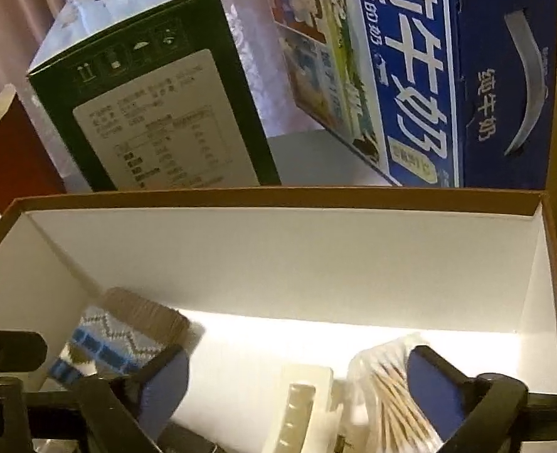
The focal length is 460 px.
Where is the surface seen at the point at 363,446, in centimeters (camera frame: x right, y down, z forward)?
(4.3, 11.4, 22.2)

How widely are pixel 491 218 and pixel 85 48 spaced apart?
23.5cm

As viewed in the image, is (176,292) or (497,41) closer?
(497,41)

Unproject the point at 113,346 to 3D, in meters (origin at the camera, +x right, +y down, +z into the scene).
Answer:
(-0.115, 0.082, 0.305)

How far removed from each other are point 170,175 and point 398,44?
0.563 ft

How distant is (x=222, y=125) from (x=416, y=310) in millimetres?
170

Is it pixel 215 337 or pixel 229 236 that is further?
pixel 215 337

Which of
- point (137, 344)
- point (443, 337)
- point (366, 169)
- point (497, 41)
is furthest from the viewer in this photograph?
point (366, 169)

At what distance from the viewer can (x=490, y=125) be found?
0.25 m

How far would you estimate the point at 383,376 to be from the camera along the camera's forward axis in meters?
0.24

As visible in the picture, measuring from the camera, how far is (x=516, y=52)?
0.23 m

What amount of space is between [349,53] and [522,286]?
210 millimetres

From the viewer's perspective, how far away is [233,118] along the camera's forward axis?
30.2cm

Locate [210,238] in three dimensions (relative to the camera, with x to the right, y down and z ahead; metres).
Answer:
(-0.039, 0.007, 0.270)

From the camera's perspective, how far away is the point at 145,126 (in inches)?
11.25

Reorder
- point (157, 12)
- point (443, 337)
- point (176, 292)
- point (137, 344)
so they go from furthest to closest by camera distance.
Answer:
point (176, 292), point (137, 344), point (443, 337), point (157, 12)

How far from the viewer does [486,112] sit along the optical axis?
0.812 feet

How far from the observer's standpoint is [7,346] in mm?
177

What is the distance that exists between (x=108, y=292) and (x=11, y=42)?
1.30 meters

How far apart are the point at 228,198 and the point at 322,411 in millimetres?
123

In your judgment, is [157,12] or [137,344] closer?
[157,12]

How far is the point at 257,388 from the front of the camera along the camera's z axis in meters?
0.28

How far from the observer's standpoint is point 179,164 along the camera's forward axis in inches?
12.25
